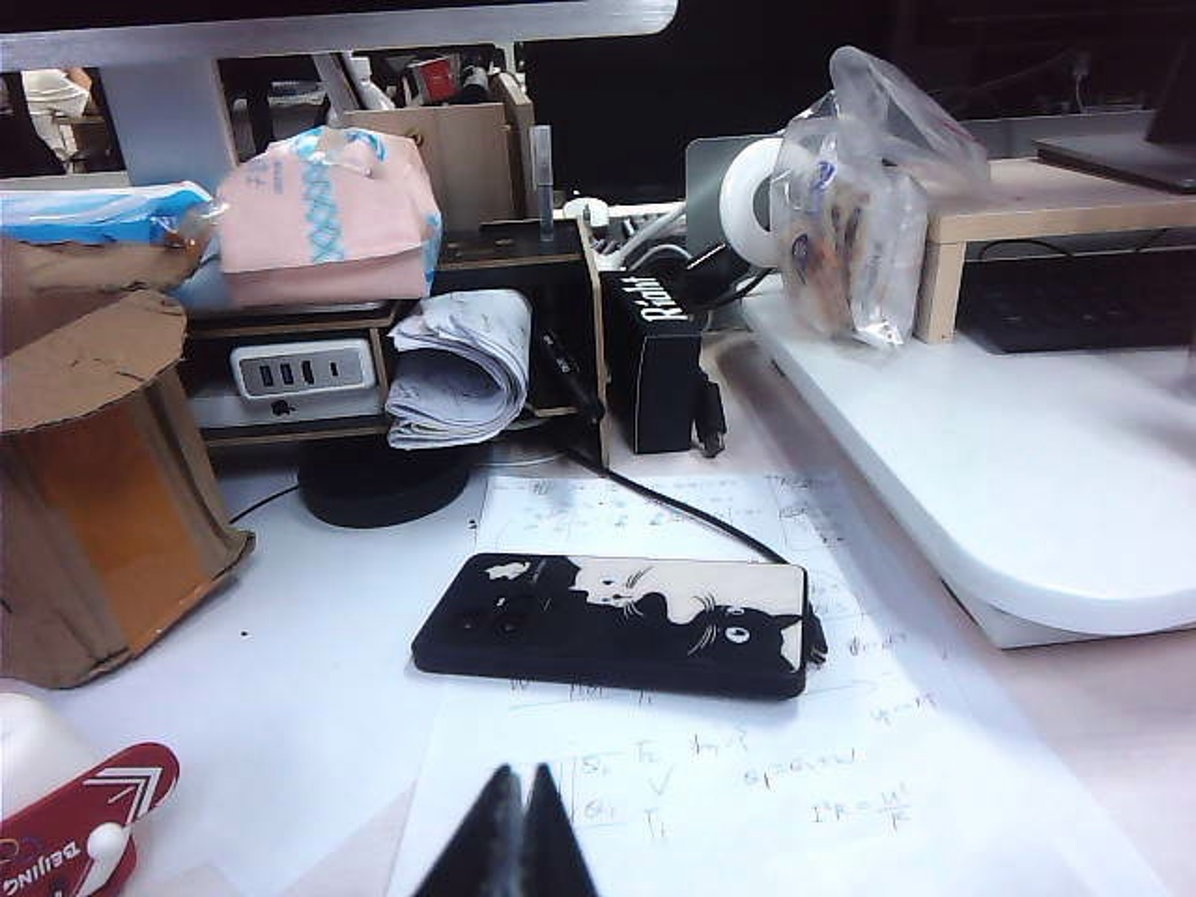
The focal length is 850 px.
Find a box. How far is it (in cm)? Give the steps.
Position in the image: (101, 486)
Endpoints: (126, 296), (126, 662)
Size in pixels = 662 − 296 = 366 px
Real size ≈ 16.0 cm
Depth = focal length × real size / size in pixels = 850 × 16.0 / 366 = 37.2 cm
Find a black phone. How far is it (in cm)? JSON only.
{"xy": [617, 625], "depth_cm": 37.0}
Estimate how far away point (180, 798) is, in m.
0.31
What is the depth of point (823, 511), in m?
0.48
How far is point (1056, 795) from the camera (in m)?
0.30
